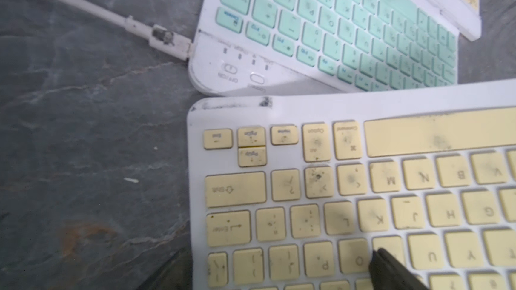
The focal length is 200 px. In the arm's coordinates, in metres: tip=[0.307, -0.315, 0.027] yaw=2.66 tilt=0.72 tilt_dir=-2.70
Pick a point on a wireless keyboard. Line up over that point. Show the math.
Wireless keyboard: pixel (433, 174)
Where the gripper would land: (283, 255)
Error right in the image ≈ 0.062 m
Error up in the image ≈ 0.036 m
Image right, in the arm's axes = (cos(yaw), sin(yaw)) = (cos(2.66), sin(2.66)) = (-0.886, 0.463)
Image up, in the arm's axes = (-sin(yaw), cos(yaw)) = (-0.463, -0.886)
Move = error right × image right + error up × image up = 0.062 × (-0.886, 0.463) + 0.036 × (-0.463, -0.886) = (-0.072, -0.003) m
Target = tip + move = (0.307, -0.315) + (-0.072, -0.003) = (0.235, -0.318) m
Length of the move = √((-0.072)² + (-0.003)²) = 0.072 m
Already lined up (within 0.02 m)? 0.072 ≥ 0.02, so no
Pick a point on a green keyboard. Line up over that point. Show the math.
Green keyboard: pixel (324, 12)
Where the gripper would land: (283, 255)
Error right in the image ≈ 0.040 m
Error up in the image ≈ 0.137 m
Image right, in the arm's axes = (cos(yaw), sin(yaw)) = (cos(2.66), sin(2.66)) = (-0.886, 0.463)
Image up, in the arm's axes = (-sin(yaw), cos(yaw)) = (-0.463, -0.886)
Move = error right × image right + error up × image up = 0.040 × (-0.886, 0.463) + 0.137 × (-0.463, -0.886) = (-0.099, -0.103) m
Target = tip + move = (0.307, -0.315) + (-0.099, -0.103) = (0.208, -0.418) m
Length of the move = √((-0.099)² + (-0.103)²) = 0.143 m
Already lined up (within 0.02 m)? 0.143 ≥ 0.02, so no
